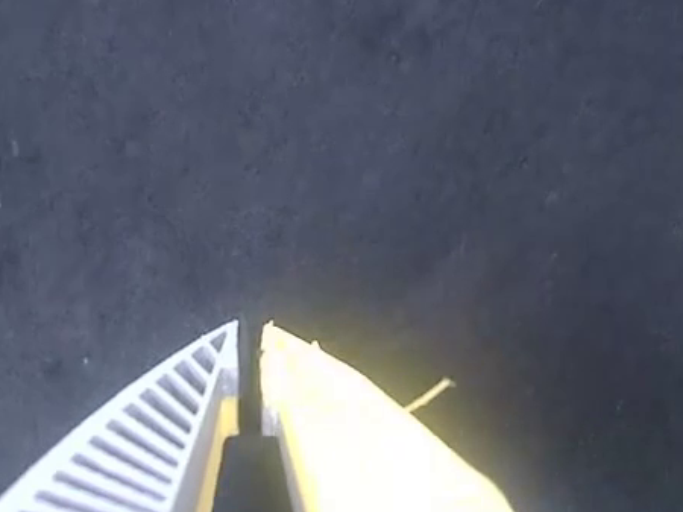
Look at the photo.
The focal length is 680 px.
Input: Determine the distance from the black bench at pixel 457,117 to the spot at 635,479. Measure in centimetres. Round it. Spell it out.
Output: Ten centimetres.
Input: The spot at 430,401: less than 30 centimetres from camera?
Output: Yes.
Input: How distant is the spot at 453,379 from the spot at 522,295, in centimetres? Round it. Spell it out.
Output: Three centimetres.
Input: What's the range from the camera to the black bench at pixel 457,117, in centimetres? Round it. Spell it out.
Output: Eighteen centimetres.
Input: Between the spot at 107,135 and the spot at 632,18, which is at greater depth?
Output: The spot at 632,18.
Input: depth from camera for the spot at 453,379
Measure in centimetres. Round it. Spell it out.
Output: Seventeen centimetres.
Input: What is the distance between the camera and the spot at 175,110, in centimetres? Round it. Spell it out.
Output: Seventeen centimetres.
